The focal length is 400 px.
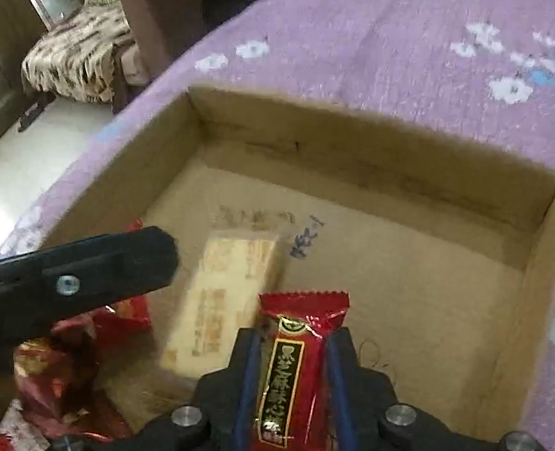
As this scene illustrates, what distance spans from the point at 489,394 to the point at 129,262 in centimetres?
12.1

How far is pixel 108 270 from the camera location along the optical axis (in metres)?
0.093

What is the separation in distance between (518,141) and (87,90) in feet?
6.095

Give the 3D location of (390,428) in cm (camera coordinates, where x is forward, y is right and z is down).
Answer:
(6.8, 2.2, 4.0)

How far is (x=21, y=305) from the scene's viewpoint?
0.070 metres

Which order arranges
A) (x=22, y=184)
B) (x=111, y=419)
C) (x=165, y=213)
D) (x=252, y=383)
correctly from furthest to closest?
1. (x=22, y=184)
2. (x=165, y=213)
3. (x=111, y=419)
4. (x=252, y=383)

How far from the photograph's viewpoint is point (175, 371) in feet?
0.459

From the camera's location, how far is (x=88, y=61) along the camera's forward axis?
1.470 m

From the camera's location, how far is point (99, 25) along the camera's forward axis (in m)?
1.720

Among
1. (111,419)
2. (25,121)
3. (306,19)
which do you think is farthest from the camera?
(25,121)

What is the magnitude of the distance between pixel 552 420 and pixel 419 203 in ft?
0.358

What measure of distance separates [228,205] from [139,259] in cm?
9.9

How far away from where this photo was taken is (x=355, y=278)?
0.514 ft

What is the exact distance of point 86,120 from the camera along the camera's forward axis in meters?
1.942

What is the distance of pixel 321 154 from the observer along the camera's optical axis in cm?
19.2

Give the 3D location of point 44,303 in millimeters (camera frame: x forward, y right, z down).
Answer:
(77, -53, 17)

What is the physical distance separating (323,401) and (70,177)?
23.1 centimetres

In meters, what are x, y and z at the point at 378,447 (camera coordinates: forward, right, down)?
(0.066, 0.019, 0.043)

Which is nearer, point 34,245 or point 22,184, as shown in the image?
point 34,245

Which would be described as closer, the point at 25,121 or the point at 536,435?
the point at 536,435

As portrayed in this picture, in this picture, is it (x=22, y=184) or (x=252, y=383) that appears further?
(x=22, y=184)

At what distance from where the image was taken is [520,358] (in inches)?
3.96

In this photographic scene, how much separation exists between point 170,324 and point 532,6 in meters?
0.381
